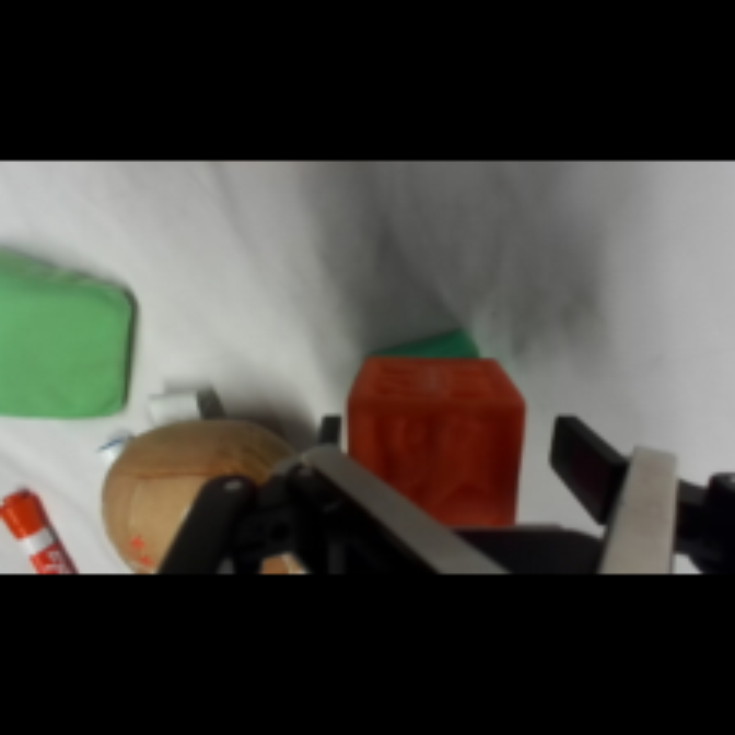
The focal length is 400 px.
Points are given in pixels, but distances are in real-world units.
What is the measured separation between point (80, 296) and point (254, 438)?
0.12 meters

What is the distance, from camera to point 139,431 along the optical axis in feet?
0.80

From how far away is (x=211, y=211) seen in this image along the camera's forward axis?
0.683 feet

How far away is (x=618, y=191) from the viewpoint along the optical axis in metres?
0.19

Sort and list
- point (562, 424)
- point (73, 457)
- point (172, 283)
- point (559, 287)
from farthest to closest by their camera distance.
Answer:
point (73, 457) > point (172, 283) > point (559, 287) > point (562, 424)

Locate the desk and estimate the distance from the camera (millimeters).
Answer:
[625,280], 195 millimeters

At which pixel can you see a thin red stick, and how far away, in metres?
[31, 529], 0.259 metres

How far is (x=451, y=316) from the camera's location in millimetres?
208

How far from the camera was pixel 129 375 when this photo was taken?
236mm

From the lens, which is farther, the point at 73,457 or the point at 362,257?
the point at 73,457

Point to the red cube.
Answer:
[434,441]

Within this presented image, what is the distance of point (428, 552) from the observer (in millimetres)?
72

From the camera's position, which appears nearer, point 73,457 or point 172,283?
point 172,283

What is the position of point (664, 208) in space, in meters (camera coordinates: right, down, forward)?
(0.138, -0.077, 0.186)

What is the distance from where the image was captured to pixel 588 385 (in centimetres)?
21.0

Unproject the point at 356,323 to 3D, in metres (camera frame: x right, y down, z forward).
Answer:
(-0.007, -0.027, 0.214)

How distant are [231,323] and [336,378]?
0.07m

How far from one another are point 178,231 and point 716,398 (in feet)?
0.97

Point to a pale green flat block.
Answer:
[63, 333]

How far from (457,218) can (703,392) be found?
0.509 feet

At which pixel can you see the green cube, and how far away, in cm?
[431, 346], 20.2 cm

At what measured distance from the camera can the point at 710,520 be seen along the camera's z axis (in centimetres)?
9.8
